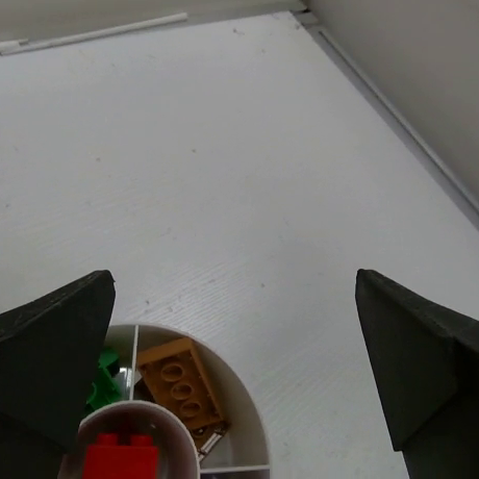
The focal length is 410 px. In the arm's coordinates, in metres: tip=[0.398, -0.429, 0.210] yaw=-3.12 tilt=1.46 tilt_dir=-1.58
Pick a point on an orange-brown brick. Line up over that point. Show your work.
Orange-brown brick: at (180, 381)
Going straight down, the gripper lands at: (185, 350)
Error right in the image: about 0.001 m
Error up in the image: about -0.014 m
Image right, in the arm's axes = (cos(yaw), sin(yaw)) = (cos(-3.12), sin(-3.12)) = (-1.000, -0.022)
Image up, in the arm's axes = (-sin(yaw), cos(yaw)) = (0.022, -1.000)
Move = error right * image right + error up * image up = 0.001 * (-1.000, -0.022) + (-0.014) * (0.022, -1.000) = (-0.001, 0.014) m
New position = tip + move = (0.398, -0.429) + (-0.001, 0.014) = (0.397, -0.415) m
Length of the move = sqrt((-0.001)^2 + 0.014^2) = 0.014 m
Already lined up (within 0.02 m)? 0.014 < 0.02, so yes
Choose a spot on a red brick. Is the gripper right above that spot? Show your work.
Red brick: at (120, 458)
Going straight down, the gripper lands at: (185, 350)
Error right in the image: about -0.027 m
Error up in the image: about -0.054 m
Image right, in the arm's axes = (cos(yaw), sin(yaw)) = (cos(-3.12), sin(-3.12)) = (-1.000, -0.022)
Image up, in the arm's axes = (-sin(yaw), cos(yaw)) = (0.022, -1.000)
Move = error right * image right + error up * image up = -0.027 * (-1.000, -0.022) + (-0.054) * (0.022, -1.000) = (0.026, 0.055) m
New position = tip + move = (0.398, -0.429) + (0.026, 0.055) = (0.424, -0.374) m
Length of the move = sqrt(0.026^2 + 0.055^2) = 0.061 m
Lined up (within 0.02 m)? 0.061 >= 0.02, so no
